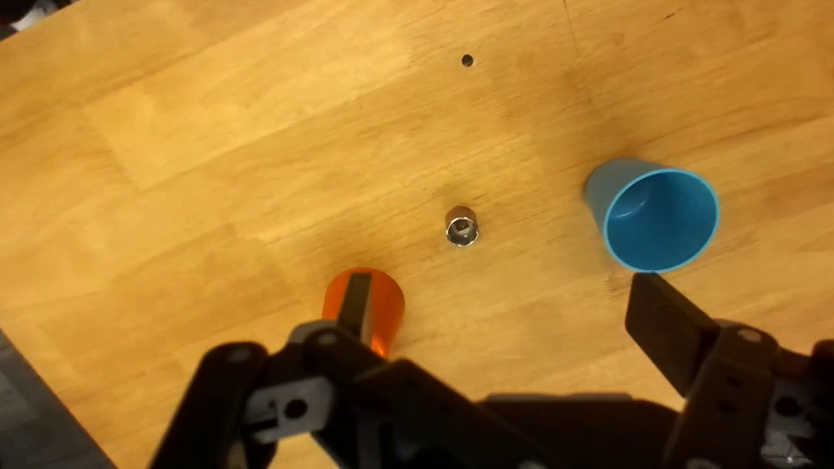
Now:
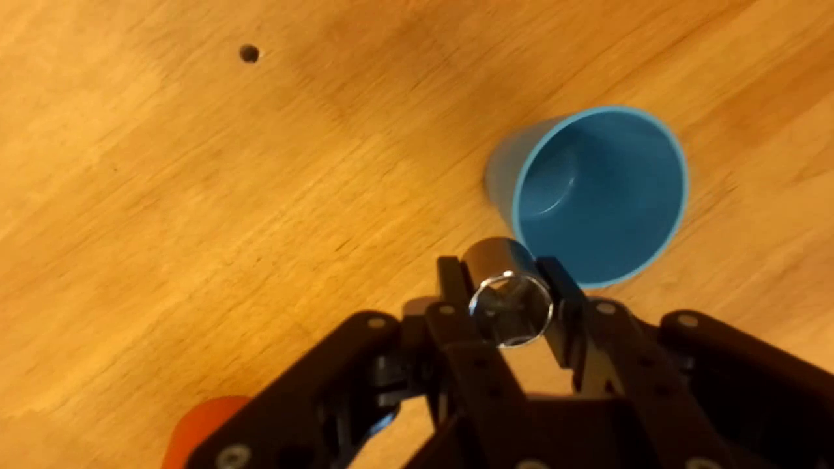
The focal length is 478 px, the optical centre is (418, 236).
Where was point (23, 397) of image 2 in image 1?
[255, 228]
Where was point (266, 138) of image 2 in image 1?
[457, 115]
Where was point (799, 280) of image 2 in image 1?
[780, 319]
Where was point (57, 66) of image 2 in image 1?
[353, 37]
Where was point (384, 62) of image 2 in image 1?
[549, 89]
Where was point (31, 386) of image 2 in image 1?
[262, 223]
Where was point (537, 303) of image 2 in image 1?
moved
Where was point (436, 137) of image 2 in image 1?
[564, 146]
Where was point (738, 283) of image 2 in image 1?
[734, 307]
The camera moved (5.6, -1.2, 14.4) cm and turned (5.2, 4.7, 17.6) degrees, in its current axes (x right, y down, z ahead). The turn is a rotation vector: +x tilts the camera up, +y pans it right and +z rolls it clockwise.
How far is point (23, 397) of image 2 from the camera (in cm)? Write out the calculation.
Match in image 1: (255, 228)
Lens distortion: small
With the camera's turn undone = (255, 228) rotated by (-5.2, -4.7, -17.6) degrees = (221, 329)
Disparity in x = 221 - 23 = 198 px
Pixels from centre = 221 - 418 = -197 px
Depth = (focal length * move right - pixels from centre * move ahead) / disparity = (478 * 5.6 - (-197) * 14.4) / 198 = (2676.8 - (-2836.8)) / 198 = 5513.6 / 198 = 27.8 cm
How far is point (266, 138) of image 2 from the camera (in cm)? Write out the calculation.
Match in image 1: (457, 115)
Lens distortion: small
With the camera's turn undone = (457, 115) rotated by (-5.2, -4.7, -17.6) degrees = (387, 160)
Disparity in x = 387 - 266 = 121 px
Pixels from centre = 387 - 418 = -31 px
Depth = (focal length * move right - pixels from centre * move ahead) / disparity = (478 * 5.6 - (-31) * 14.4) / 121 = (2676.8 - (-446.4)) / 121 = 3123.2 / 121 = 25.8 cm
